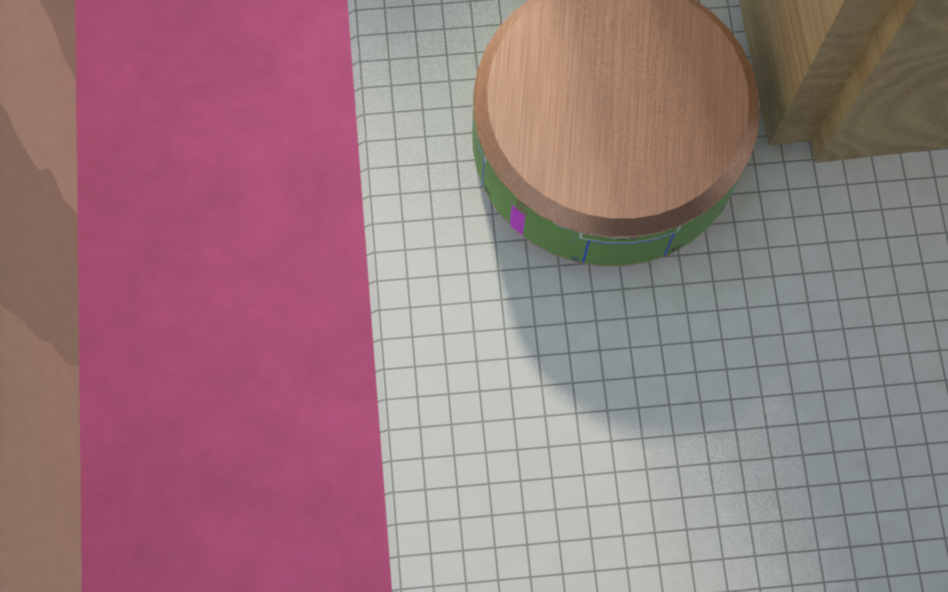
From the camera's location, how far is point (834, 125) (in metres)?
0.426

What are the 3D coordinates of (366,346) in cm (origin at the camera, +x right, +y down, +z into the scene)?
(-10.2, 4.8, 134.8)

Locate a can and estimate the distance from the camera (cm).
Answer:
[612,125], 41.4 cm

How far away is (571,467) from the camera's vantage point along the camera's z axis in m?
0.419

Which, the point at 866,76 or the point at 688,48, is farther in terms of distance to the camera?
the point at 688,48

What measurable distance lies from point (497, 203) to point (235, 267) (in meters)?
0.966

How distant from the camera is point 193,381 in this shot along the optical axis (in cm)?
133.5

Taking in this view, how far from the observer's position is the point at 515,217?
427mm

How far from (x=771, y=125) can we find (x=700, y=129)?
39 mm

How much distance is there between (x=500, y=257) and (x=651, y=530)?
9.5cm

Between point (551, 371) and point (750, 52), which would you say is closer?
point (551, 371)

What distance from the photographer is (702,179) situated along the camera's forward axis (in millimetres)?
410

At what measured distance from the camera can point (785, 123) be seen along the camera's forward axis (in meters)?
0.432

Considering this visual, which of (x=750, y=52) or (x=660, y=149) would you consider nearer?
(x=660, y=149)

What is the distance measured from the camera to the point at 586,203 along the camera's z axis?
0.407 metres

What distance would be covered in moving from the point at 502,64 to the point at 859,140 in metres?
0.113

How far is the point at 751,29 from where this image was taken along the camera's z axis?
0.452m

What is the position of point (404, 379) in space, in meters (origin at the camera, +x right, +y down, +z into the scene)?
(-0.021, 0.025, 0.427)
